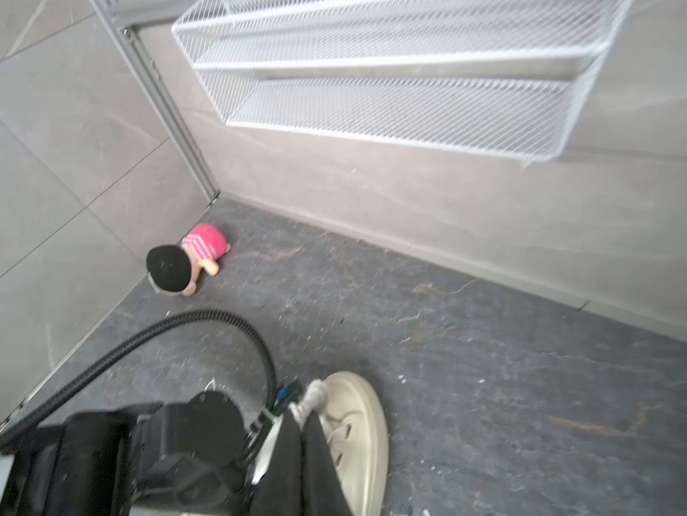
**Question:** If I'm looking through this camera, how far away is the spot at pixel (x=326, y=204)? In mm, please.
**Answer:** Approx. 631 mm.

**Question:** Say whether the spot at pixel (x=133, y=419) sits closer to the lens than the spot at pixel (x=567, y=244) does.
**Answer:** Yes.

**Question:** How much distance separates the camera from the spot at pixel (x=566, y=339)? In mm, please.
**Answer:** Approx. 473 mm.

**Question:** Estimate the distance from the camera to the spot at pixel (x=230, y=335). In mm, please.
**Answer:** Approx. 537 mm.

